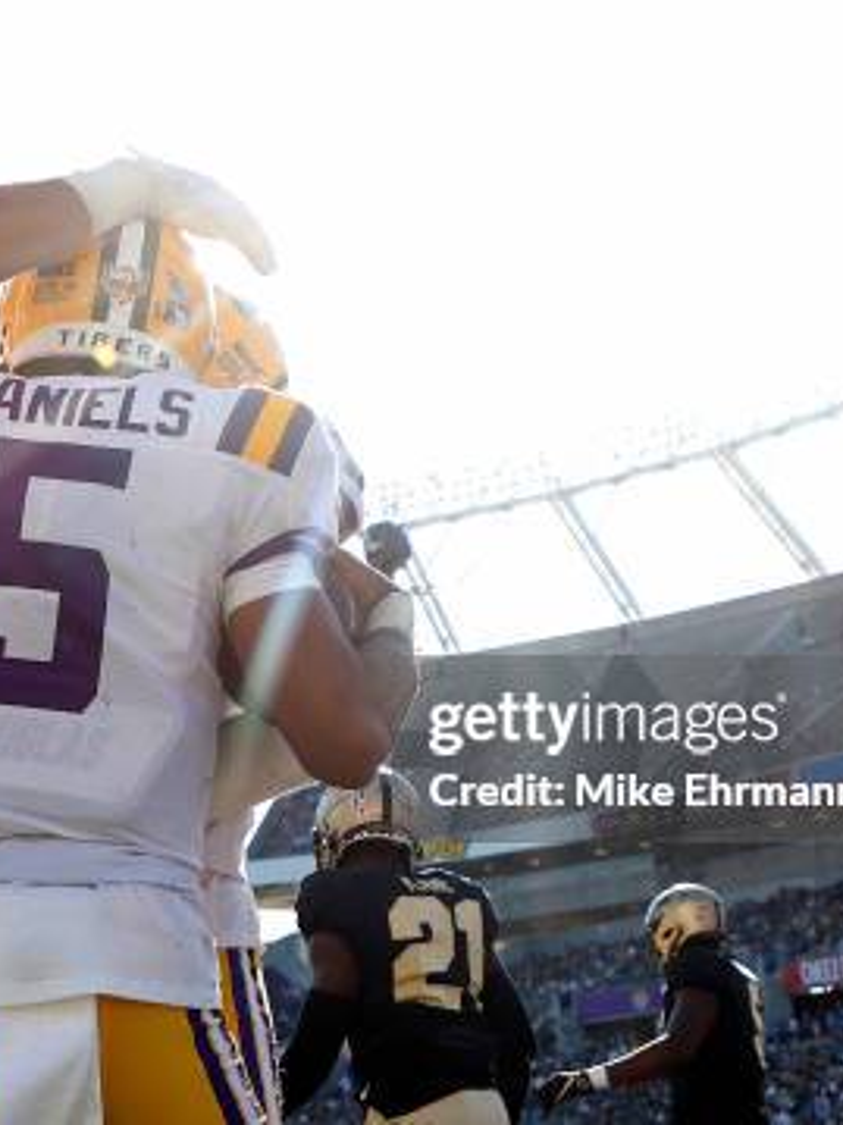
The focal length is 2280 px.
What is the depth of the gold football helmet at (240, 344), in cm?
489.8
